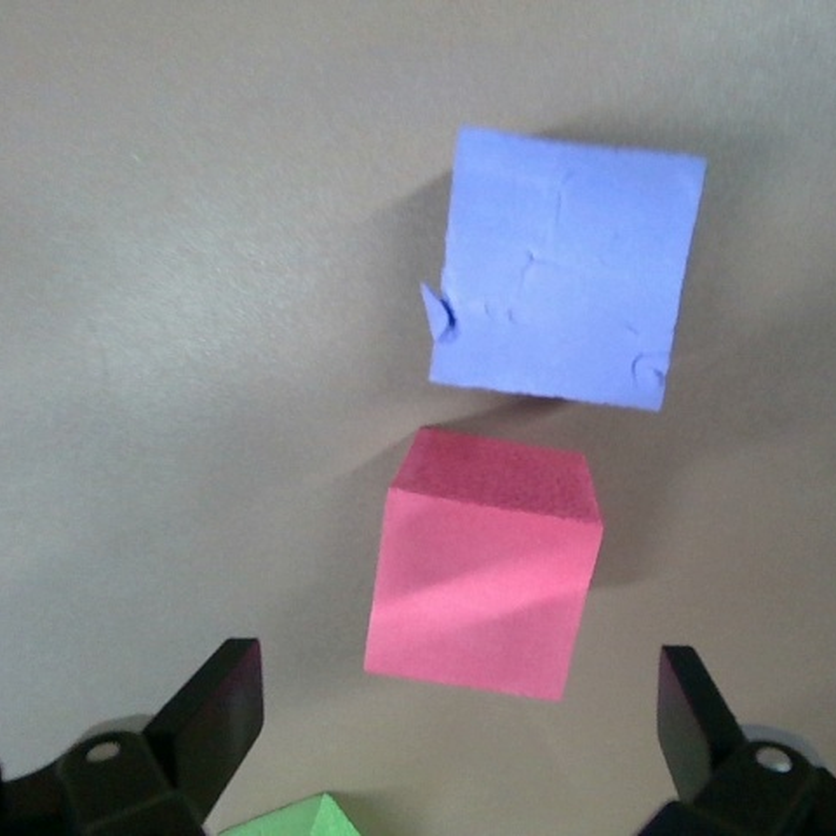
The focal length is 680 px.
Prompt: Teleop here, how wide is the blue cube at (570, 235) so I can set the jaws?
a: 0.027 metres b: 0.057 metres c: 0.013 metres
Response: b

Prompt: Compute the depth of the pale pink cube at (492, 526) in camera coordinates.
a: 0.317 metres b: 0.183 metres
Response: b

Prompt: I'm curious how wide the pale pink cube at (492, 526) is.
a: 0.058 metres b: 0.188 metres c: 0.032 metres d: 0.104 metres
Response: a

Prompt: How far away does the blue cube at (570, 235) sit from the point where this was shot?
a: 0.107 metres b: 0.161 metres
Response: b

